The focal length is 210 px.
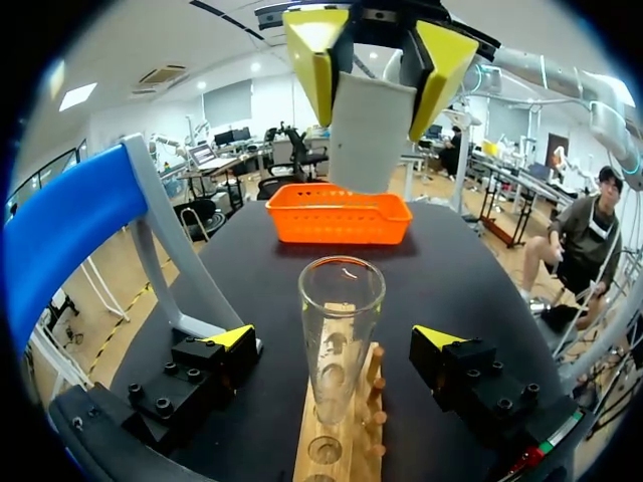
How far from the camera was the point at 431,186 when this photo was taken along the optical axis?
10.908 feet

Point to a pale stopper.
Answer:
(372, 131)

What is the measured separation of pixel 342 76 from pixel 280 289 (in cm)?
31.3

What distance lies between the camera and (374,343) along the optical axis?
236 millimetres

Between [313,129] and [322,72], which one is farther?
[313,129]

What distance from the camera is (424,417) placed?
0.161 meters

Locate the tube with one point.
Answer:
[342, 301]

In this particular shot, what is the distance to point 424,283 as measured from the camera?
33.8cm

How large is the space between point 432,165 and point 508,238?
3004 millimetres

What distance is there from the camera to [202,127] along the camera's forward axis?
241.7 cm

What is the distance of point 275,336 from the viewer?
262 millimetres

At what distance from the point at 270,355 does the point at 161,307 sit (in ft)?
0.790

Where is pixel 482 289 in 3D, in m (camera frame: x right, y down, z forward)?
(0.274, 0.071, 0.313)

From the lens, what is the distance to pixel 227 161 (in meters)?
1.741

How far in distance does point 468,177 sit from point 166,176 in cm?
585.2

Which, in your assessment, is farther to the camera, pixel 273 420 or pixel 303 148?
pixel 303 148

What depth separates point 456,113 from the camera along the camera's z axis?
1.563 m

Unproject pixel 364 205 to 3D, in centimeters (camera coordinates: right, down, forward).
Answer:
(8.1, -11.4, 52.2)

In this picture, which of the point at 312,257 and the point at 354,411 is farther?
the point at 312,257
